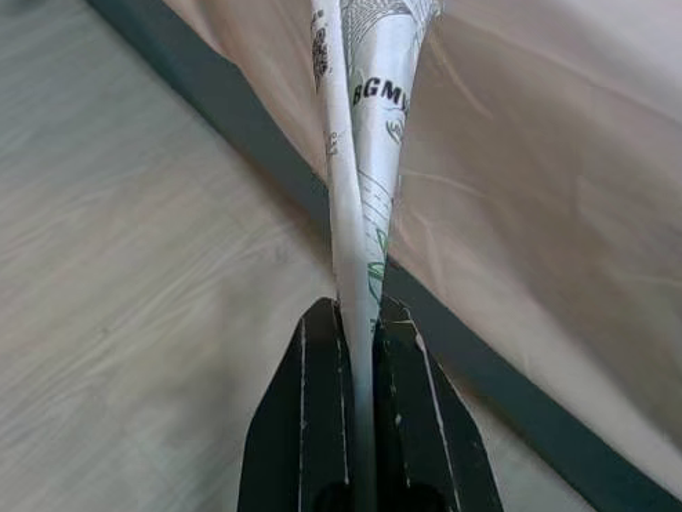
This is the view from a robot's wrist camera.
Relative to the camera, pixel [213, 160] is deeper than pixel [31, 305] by 8.9 cm.
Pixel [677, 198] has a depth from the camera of 25.0 cm.
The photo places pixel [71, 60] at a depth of 75.6 cm.
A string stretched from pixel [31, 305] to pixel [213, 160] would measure 26.0 cm.
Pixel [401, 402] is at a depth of 7.4 cm.
